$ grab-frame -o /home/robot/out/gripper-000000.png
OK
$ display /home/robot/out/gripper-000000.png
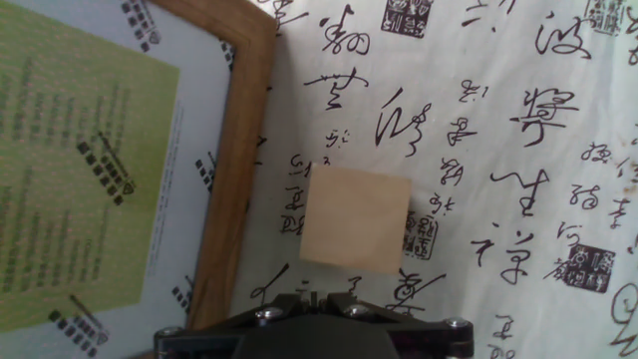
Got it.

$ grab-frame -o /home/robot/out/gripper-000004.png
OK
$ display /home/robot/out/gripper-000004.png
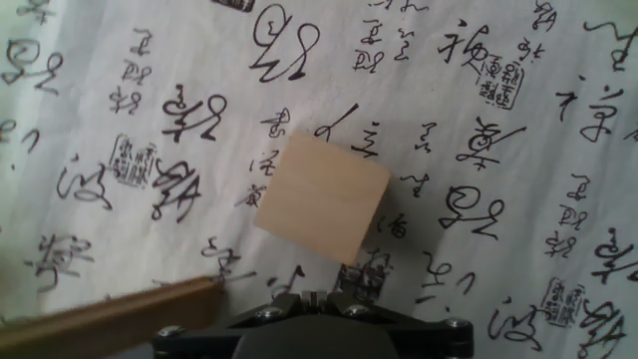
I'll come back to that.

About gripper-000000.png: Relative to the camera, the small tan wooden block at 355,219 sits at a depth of 281 mm.
